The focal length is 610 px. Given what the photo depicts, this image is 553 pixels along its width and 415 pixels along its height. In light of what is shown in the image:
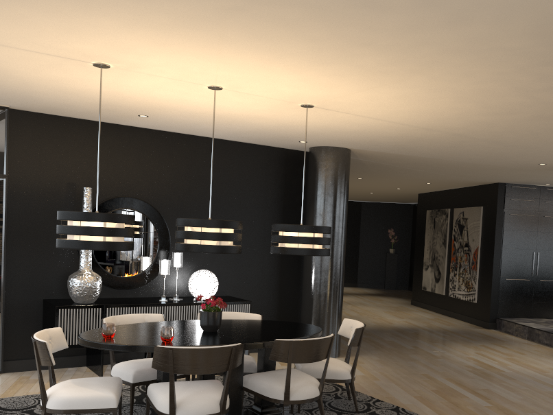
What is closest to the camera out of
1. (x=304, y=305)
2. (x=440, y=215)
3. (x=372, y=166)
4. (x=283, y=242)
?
(x=283, y=242)

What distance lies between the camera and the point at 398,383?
6496 millimetres

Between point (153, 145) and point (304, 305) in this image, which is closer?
point (153, 145)

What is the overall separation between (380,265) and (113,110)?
45.8 ft

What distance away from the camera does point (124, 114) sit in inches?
252

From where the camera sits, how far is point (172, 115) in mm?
6324

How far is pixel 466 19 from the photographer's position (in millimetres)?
3171

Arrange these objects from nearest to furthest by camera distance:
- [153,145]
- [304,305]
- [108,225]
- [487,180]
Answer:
[108,225] < [153,145] < [304,305] < [487,180]

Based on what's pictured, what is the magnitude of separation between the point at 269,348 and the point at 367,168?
5446 millimetres

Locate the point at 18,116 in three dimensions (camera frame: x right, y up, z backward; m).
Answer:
(-2.65, 0.92, -6.48)

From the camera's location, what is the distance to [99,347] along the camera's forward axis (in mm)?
4234

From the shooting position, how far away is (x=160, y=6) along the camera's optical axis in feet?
10.7

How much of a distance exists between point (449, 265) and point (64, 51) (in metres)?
10.2

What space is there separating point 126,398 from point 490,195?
324 inches

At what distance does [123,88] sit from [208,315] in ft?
6.65

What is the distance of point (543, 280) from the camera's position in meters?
11.2

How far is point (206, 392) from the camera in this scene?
14.0 ft

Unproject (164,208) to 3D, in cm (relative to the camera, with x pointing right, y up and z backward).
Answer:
(-133, -1, -729)

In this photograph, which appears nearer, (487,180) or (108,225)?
(108,225)

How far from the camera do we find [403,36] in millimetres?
3483

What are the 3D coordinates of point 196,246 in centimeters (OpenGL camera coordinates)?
(-61, -30, -468)

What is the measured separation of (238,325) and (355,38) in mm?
2746

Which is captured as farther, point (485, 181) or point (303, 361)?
point (485, 181)
